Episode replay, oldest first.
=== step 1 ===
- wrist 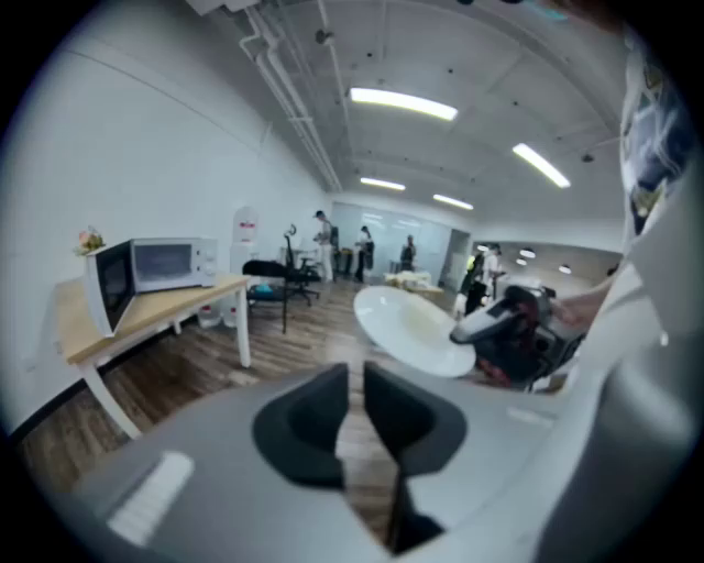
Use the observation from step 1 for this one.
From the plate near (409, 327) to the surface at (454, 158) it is 5.01 m.
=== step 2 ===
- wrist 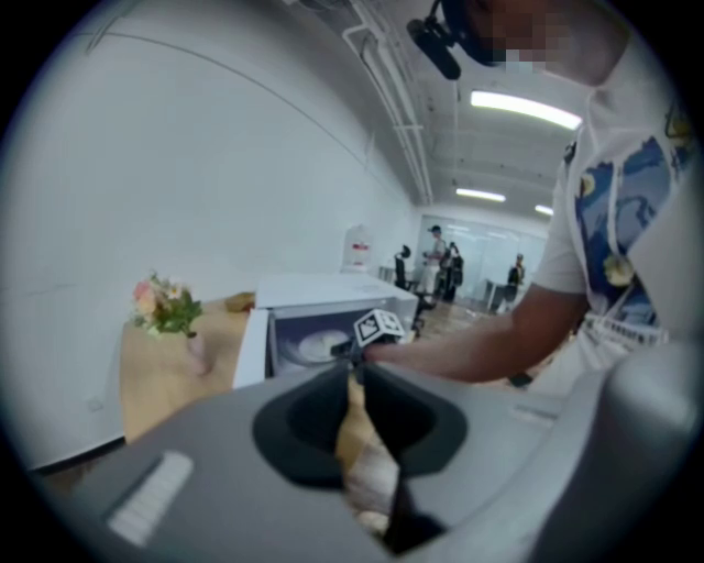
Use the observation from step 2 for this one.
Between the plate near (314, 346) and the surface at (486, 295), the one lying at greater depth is the surface at (486, 295).
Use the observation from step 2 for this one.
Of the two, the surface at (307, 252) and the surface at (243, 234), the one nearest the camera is the surface at (243, 234).
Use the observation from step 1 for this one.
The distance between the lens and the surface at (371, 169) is 4.55 m.
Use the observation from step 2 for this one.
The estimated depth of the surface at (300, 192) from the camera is 1.21 m.
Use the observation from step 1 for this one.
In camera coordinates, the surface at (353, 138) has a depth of 3.36 m.
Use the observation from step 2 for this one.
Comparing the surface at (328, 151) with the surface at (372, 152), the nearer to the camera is the surface at (328, 151).
